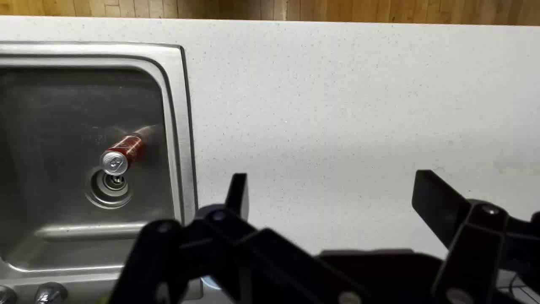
Is the breadth of the can smaller than 26 mm?
no

